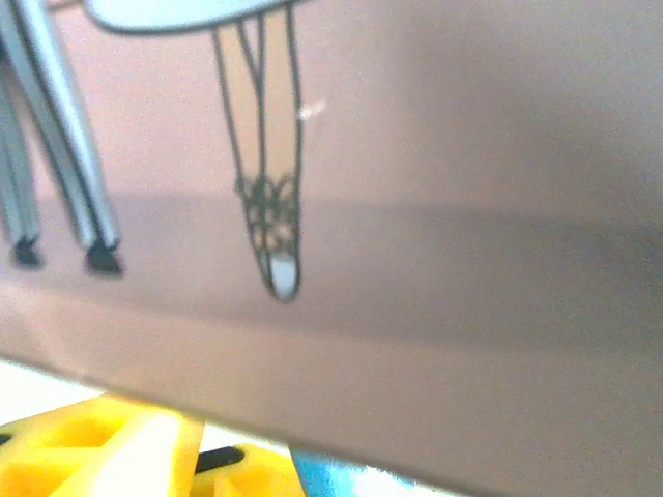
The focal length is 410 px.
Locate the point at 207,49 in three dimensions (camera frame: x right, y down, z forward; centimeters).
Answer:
(-1.0, -1.6, 3.3)

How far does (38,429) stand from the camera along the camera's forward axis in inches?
2.50

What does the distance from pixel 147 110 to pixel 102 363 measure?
0.115ft

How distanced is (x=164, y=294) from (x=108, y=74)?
0.074 feet

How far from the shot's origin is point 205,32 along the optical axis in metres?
0.032

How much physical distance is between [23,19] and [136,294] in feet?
0.098

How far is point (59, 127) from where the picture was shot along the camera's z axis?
0.043 meters

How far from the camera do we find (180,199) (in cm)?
3.9

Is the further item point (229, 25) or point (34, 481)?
point (34, 481)

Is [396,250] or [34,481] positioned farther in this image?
[34,481]

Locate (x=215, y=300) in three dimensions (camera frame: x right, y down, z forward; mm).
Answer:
(-11, 5, 41)

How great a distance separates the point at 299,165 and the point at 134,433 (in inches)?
2.10

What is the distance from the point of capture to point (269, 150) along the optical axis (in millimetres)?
33

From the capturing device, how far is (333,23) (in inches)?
1.11

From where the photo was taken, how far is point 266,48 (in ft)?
0.100

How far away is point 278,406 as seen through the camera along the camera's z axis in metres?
0.043

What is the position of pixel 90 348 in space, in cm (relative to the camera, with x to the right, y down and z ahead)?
(-3.2, 1.3, 5.3)

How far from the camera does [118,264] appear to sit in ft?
0.150

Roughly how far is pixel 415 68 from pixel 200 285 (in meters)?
0.028

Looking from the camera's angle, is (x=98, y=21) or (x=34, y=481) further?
(x=34, y=481)
